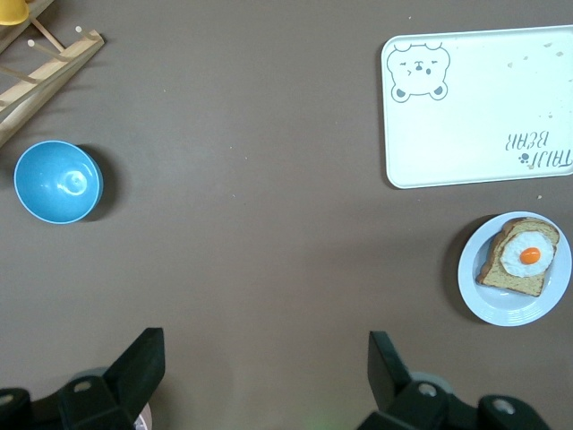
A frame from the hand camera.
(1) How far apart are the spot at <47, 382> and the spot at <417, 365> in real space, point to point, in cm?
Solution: Around 71.5 centimeters, point to point.
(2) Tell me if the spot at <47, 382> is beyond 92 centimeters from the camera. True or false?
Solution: False
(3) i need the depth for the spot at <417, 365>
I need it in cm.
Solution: 69.0 centimeters or so.
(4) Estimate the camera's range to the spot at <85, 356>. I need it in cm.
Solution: I'd estimate 64.9 centimeters.
